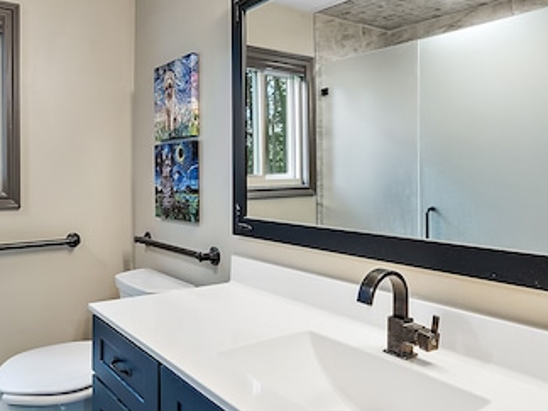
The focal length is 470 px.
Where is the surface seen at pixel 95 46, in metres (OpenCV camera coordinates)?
(-0.91, -0.82, 2.22)

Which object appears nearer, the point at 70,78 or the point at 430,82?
the point at 430,82

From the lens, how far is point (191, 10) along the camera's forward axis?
190cm

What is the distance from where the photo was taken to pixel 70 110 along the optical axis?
7.09 feet

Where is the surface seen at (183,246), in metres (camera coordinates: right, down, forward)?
(-0.40, 0.17, 2.02)

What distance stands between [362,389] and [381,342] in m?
0.12

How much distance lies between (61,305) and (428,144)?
1.84 m

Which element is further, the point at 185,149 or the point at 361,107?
the point at 185,149

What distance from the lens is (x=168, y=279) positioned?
2.06 metres

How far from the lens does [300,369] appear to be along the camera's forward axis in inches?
45.0

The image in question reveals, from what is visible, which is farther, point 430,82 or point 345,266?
point 345,266

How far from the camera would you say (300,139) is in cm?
148

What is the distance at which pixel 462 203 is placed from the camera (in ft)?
3.64

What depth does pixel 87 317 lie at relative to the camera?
7.41 feet

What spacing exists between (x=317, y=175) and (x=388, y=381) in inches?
24.2

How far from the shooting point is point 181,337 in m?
1.11

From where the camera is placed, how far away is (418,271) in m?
1.20

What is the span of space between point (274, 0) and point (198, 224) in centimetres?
91

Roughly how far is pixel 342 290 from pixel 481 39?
0.69 metres

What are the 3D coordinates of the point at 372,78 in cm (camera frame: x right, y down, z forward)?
(26, -34, 129)

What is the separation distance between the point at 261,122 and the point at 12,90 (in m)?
1.24

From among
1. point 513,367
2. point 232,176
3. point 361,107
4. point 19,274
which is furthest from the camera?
point 19,274

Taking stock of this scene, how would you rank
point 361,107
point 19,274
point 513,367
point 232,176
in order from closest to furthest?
point 513,367 < point 361,107 < point 232,176 < point 19,274
